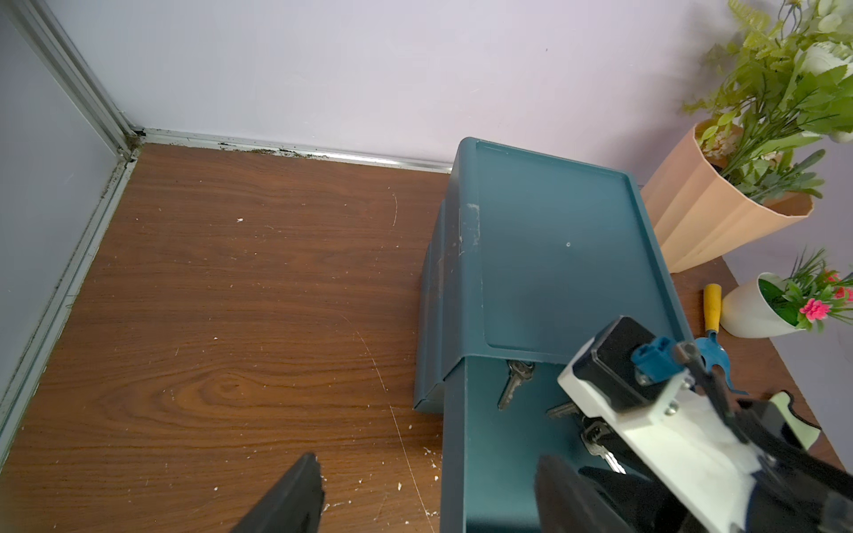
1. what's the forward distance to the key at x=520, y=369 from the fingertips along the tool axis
0.10 metres
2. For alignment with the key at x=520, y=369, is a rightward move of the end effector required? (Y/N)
Y
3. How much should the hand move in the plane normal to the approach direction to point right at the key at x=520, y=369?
0.07 metres right / 0.06 metres down
